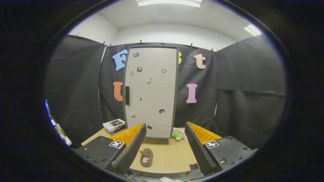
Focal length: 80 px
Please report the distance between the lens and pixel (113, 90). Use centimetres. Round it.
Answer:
102
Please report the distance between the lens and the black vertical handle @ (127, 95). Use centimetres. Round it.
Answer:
55
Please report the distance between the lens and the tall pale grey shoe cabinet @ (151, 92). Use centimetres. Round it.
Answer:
56
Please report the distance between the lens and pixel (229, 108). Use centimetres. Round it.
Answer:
87
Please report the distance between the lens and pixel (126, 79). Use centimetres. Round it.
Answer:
55
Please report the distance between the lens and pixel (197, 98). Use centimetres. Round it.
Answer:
114
